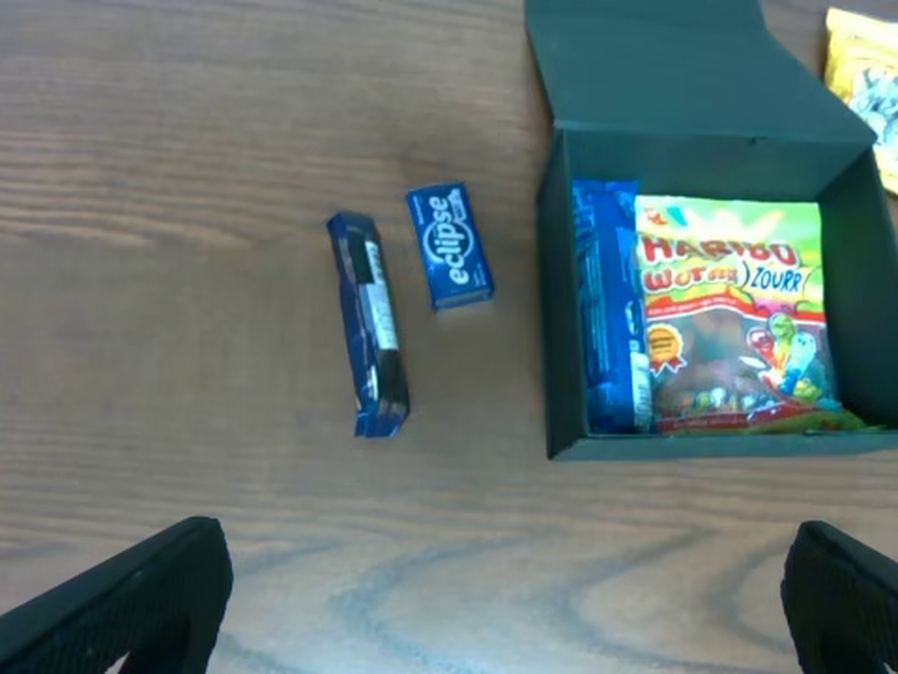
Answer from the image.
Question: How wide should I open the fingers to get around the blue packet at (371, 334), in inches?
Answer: 1.1 inches

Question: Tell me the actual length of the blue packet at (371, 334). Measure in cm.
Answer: 13.8 centimeters

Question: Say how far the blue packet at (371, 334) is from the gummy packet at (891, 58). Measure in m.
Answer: 0.450 meters

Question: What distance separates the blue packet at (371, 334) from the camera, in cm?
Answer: 34.9 centimeters

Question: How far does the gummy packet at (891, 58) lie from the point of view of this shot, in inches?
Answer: 18.4 inches

